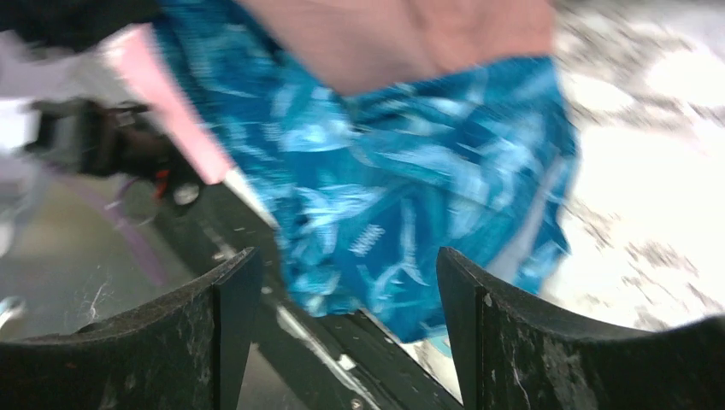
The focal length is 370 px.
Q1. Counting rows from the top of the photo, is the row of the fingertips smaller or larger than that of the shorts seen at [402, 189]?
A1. The row number is larger for the fingertips.

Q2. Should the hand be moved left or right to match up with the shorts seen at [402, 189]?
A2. Easy: right.

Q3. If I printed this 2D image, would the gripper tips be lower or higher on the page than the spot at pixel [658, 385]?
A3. The gripper tips are higher in the 2D image.

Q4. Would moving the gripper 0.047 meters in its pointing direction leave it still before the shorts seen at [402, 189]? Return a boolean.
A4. true

